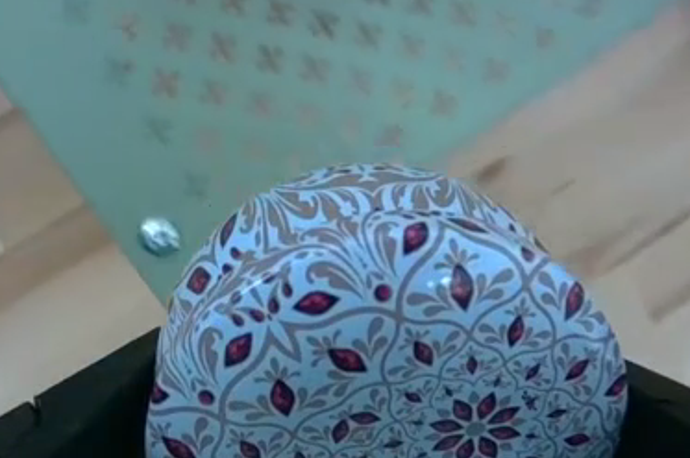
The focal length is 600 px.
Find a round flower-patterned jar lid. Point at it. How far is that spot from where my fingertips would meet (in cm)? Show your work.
Where the fingertips would meet: at (360, 354), depth ≈ 11.0 cm
Round flower-patterned jar lid: at (387, 409), depth ≈ 7.1 cm
Ahead = object depth − fingertip depth = 7.1 − 11.0 = -3.9 cm
Right of the fingertips ≈ 0.0 cm
Down from the fingertips ≈ 0.0 cm
Distance = √(ahead² + right² + down²) = √((-3.9)² + 0.0² + 0.0²) = 3.9 cm
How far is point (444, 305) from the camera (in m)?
0.07
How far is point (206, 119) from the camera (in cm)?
14.4
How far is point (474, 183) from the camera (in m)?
0.30
